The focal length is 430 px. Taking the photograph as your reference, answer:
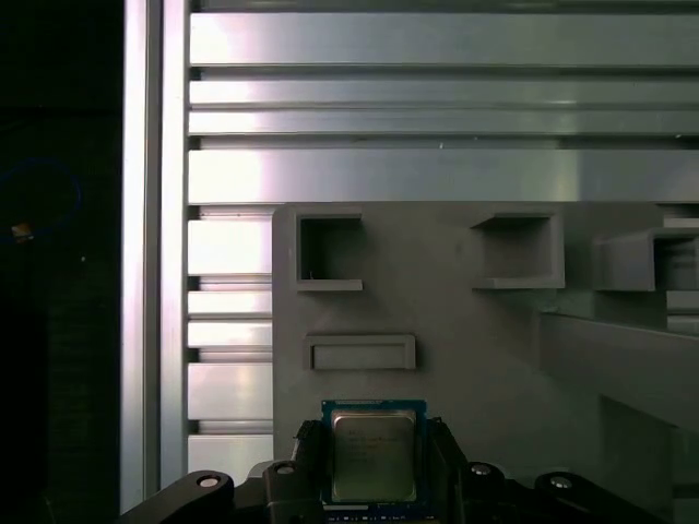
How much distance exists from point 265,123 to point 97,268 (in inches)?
40.55

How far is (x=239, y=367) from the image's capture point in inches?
9.39

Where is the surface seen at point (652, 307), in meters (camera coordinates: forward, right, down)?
(0.237, 0.168, 0.022)

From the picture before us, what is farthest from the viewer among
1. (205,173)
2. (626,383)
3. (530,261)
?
(205,173)

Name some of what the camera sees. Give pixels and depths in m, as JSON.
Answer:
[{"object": "cpu", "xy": [371, 450], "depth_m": 0.139}, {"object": "grey fixture", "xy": [492, 349], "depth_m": 0.235}]

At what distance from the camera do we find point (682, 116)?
24.8cm

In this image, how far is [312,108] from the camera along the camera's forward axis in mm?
245

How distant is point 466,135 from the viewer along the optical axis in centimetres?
24.6

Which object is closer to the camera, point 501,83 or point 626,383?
point 626,383

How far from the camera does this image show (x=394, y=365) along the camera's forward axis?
0.734ft

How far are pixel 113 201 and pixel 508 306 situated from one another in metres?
1.114

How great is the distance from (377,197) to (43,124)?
3.968 ft

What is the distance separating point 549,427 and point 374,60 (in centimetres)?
22.7

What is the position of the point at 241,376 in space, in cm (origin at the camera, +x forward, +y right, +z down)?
(23.9, -6.0, 6.0)

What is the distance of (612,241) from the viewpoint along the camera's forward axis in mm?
223

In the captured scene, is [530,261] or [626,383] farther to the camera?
[530,261]

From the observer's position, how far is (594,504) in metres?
0.098

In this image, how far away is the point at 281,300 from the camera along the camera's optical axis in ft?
0.768
